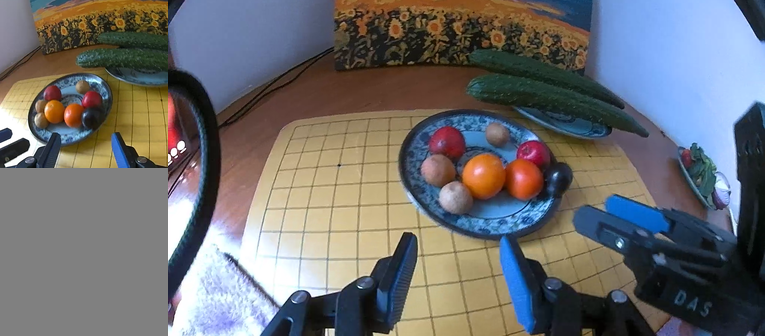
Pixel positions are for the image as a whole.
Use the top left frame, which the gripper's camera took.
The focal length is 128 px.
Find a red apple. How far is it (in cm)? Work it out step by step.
Pixel: (92, 99)
Edge pixels: (81, 100), (101, 97)
Span in the image = sqrt((101 - 81)**2 + (100 - 97)**2) = 20 px
Actual span ~ 2.8 cm
Depth = focal length * actual span / span in the image = 128 * 2.8 / 20 = 17.9 cm
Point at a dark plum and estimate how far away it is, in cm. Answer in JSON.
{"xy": [91, 117], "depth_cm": 15.0}
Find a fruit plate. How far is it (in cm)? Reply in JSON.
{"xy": [108, 92], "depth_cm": 19.5}
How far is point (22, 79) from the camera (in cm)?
35.4
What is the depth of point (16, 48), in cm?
44.5
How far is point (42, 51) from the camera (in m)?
0.41
